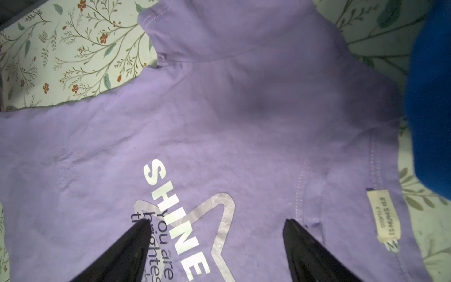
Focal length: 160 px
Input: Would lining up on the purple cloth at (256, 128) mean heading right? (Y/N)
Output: Y
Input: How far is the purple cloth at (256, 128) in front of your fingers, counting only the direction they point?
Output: 9.6 centimeters
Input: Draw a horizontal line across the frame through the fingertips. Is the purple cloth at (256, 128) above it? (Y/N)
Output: Y
